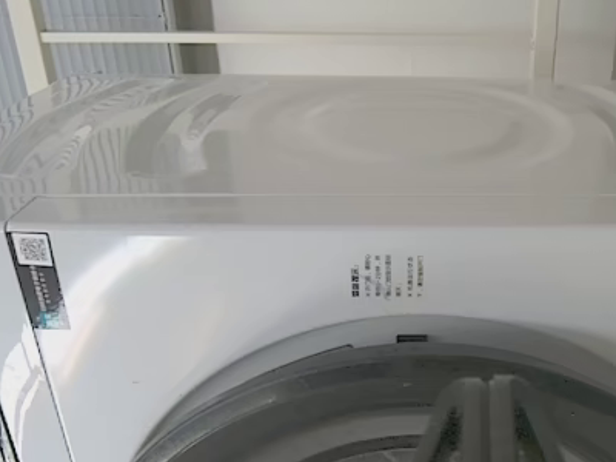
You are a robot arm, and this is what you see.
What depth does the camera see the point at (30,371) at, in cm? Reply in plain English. Measured from the camera, the point at (30,371) is 47.6 cm away.
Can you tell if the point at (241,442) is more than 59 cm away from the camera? no
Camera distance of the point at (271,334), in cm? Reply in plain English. The camera sees the point at (271,334) at a depth of 43.7 cm.
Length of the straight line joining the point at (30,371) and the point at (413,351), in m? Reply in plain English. Taking depth into account, the point at (30,371) and the point at (413,351) are 0.230 m apart.
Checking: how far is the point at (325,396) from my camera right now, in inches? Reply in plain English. Seen from the camera, the point at (325,396) lies at a depth of 16.0 in.
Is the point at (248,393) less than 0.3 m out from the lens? no
